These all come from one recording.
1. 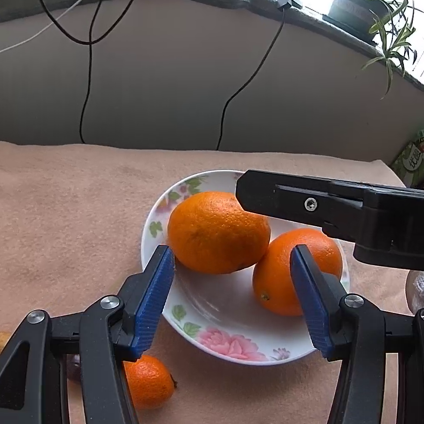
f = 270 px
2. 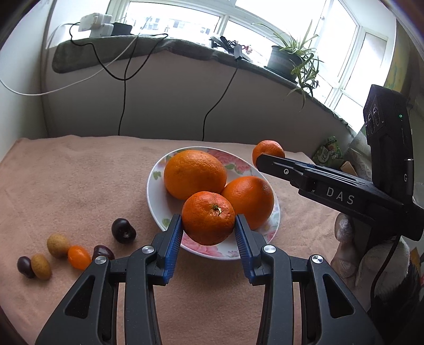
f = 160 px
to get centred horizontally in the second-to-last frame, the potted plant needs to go left.
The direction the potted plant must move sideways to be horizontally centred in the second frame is left.
